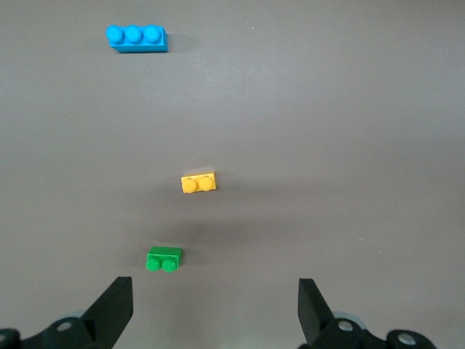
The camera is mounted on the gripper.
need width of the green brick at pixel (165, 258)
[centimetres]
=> 6.7 cm.
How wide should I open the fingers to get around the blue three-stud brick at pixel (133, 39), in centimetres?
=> 4.5 cm.
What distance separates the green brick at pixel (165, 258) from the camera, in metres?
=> 0.560 m.
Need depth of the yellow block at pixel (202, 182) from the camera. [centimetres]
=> 52.9 cm.
